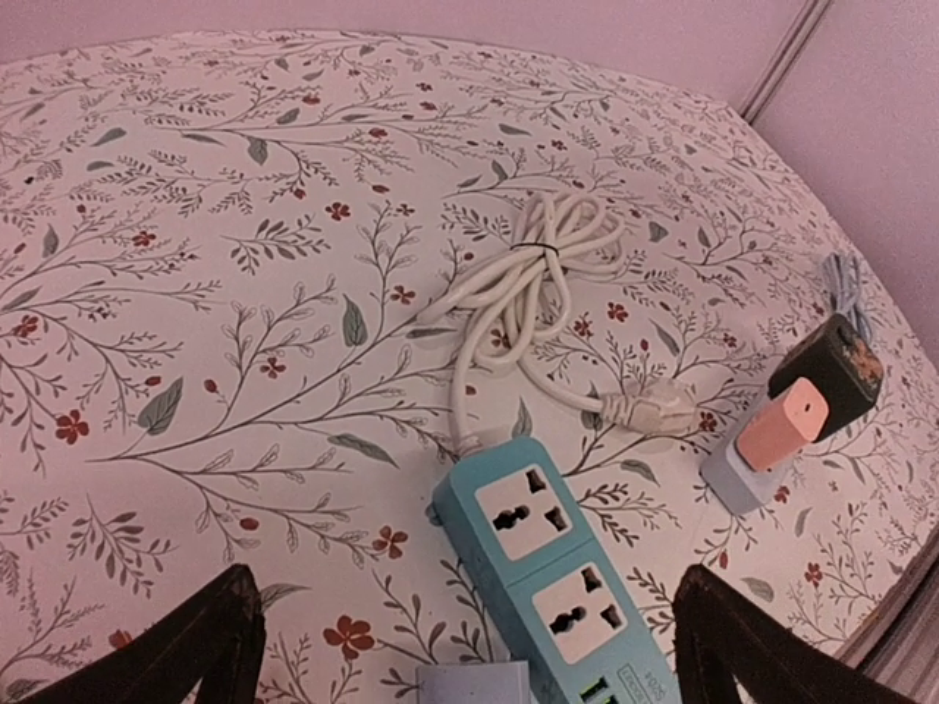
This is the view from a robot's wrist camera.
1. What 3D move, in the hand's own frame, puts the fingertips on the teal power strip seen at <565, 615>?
40 millimetres to the right, then 88 millimetres down, then 55 millimetres forward
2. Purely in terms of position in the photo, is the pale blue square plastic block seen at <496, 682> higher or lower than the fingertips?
lower
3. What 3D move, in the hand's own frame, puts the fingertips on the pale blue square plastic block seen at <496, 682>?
11 millimetres to the right, then 96 millimetres down, then 29 millimetres forward
